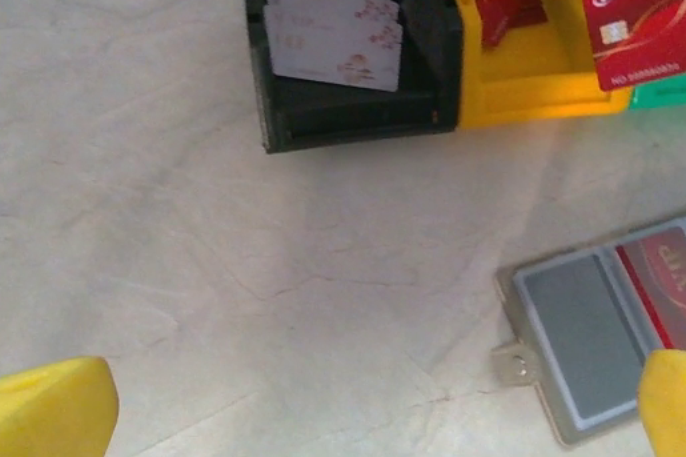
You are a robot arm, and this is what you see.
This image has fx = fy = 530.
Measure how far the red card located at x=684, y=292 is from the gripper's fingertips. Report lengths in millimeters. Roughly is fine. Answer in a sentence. The red card located at x=684, y=292 sits 308 millimetres from the gripper's fingertips.
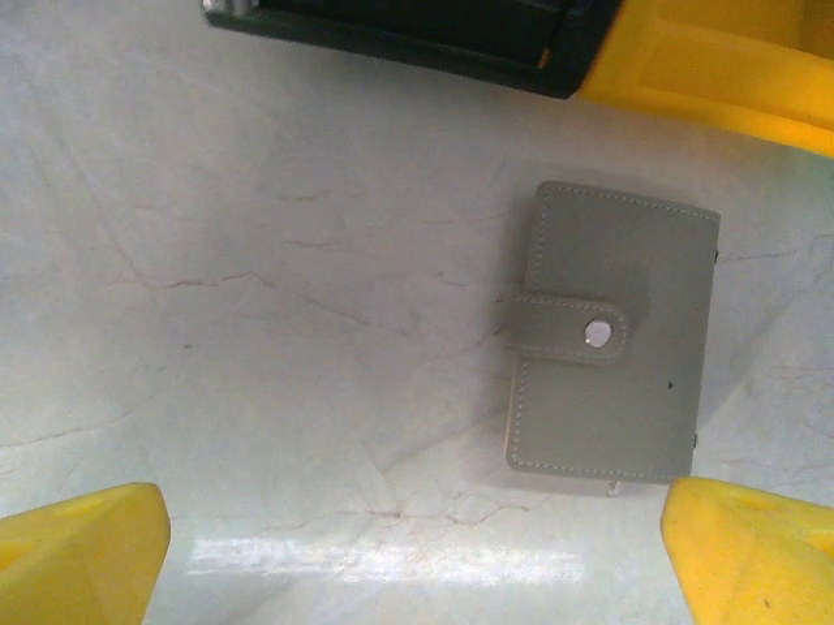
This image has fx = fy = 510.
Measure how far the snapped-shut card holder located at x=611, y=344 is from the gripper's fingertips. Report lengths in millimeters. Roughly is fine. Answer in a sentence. The snapped-shut card holder located at x=611, y=344 sits 114 millimetres from the gripper's fingertips.
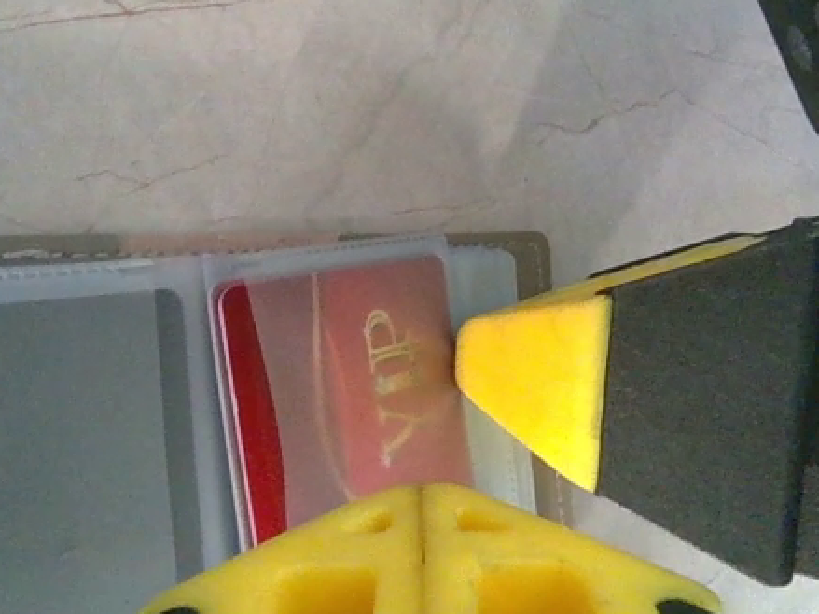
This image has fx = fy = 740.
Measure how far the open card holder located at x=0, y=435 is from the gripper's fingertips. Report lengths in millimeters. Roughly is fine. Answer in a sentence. The open card holder located at x=0, y=435 sits 60 millimetres from the gripper's fingertips.
